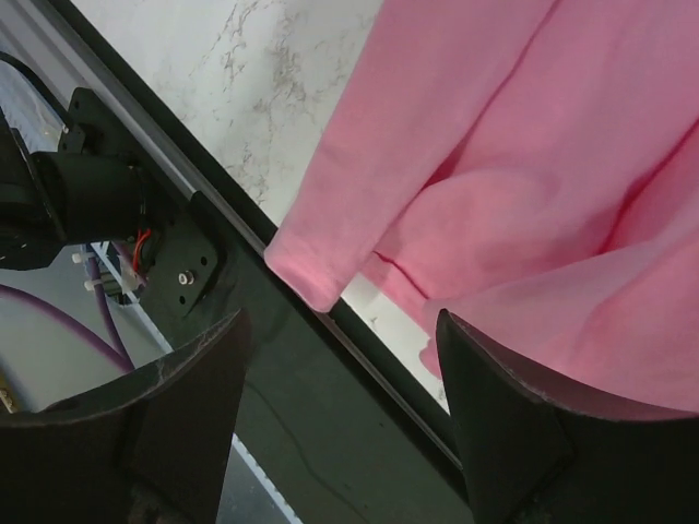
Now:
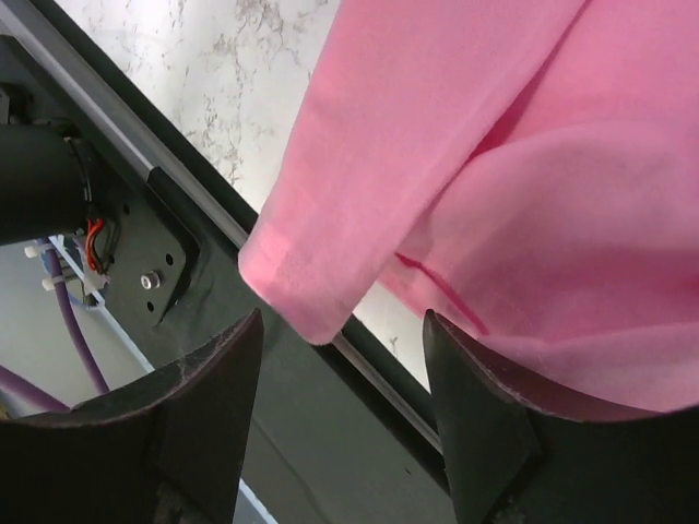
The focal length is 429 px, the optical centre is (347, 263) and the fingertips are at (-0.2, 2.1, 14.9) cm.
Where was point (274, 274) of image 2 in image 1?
[292, 262]
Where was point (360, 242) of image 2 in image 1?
[352, 242]
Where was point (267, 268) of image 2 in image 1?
[287, 258]
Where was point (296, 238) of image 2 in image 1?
[308, 238]
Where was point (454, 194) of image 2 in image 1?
[414, 210]
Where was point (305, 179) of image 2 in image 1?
[316, 199]
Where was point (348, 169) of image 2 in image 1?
[346, 192]
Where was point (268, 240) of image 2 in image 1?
[287, 240]
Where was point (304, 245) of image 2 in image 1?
[313, 243]
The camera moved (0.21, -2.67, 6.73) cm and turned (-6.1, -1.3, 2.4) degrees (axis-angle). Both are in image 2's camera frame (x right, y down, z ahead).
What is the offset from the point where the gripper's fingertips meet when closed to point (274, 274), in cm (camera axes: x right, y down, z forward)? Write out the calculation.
Match in image 1: (292, 262)
Lens distortion: small
Without the rotation = (292, 262) rotated by (6.1, 1.3, -2.4) degrees = (301, 218)
Shift in y = 218 - 274 = -56 px
Pixels from centre = 218 - 263 = -45 px
Depth = (focal length × move down - pixels from centre × move ahead) / shift = (429 × (-2.67) - (-45) × 6.73) / (-56) = (-1145.43 - (-302.85)) / (-56) = -842.58 / (-56) = 15.0 cm
Right of the camera = (x - centre x) × depth / focal length = (274 - 347) × 15.0 / 429 = -2.6 cm
Down from the camera = (y - centre y) × depth / focal length = (274 - 263) × 15.0 / 429 = 0.4 cm
Offset = (right, down, depth) - fingertips = (-2.6, 0.4, 15.0) - (-0.2, 2.1, 14.9) = (-2.4, -1.7, 0.1) cm
Would closing now pinch that exact spot? maybe
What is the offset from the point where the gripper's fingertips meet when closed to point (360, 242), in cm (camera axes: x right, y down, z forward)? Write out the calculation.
Match in image 1: (352, 242)
Lens distortion: small
Without the rotation = (352, 242) rotated by (6.1, 1.3, -2.4) degrees = (360, 195)
Shift in y = 195 - 242 = -47 px
Pixels from centre = 195 - 263 = -68 px
Depth = (focal length × move down - pixels from centre × move ahead) / shift = (429 × (-2.67) - (-68) × 6.73) / (-47) = (-1145.43 - (-457.64)) / (-47) = -687.79 / (-47) = 14.6 cm
Right of the camera = (x - centre x) × depth / focal length = (360 - 347) × 14.6 / 429 = 0.4 cm
Down from the camera = (y - centre y) × depth / focal length = (242 - 263) × 14.6 / 429 = -0.7 cm
Offset = (right, down, depth) - fingertips = (0.4, -0.7, 14.6) - (-0.2, 2.1, 14.9) = (0.6, -2.8, -0.3) cm
Would closing now pinch that exact spot? no
